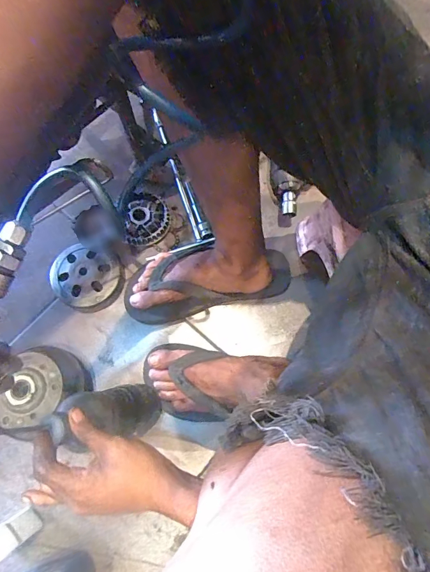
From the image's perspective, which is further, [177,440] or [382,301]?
[177,440]

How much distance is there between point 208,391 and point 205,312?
148 millimetres

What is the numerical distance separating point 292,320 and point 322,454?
18.94 inches

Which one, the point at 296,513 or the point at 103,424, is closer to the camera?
the point at 296,513

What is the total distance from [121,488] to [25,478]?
322 mm

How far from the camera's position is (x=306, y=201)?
27.05 inches

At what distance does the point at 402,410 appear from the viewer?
191 mm

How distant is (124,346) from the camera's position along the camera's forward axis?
621mm

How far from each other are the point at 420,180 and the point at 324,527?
270 mm

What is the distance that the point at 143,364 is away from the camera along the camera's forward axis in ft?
1.915

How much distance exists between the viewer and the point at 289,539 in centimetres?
12.6

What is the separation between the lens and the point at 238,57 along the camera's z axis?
0.298 meters

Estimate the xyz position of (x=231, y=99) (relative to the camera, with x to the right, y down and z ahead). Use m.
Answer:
(0.015, -0.168, 0.329)

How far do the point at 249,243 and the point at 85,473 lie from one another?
12.99 inches

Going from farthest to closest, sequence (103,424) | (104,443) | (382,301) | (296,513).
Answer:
(103,424)
(104,443)
(382,301)
(296,513)

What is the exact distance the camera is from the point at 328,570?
0.389 feet

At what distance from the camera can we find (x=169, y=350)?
57.5 cm

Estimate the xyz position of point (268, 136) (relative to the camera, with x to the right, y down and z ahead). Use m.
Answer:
(0.054, -0.149, 0.363)

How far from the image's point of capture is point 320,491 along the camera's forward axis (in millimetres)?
142

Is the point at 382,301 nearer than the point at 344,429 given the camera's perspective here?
No

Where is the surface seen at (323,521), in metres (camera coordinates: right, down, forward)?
(0.039, 0.084, 0.130)

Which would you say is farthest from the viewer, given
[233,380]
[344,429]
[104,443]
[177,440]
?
[177,440]

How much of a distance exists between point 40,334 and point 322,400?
0.541 meters
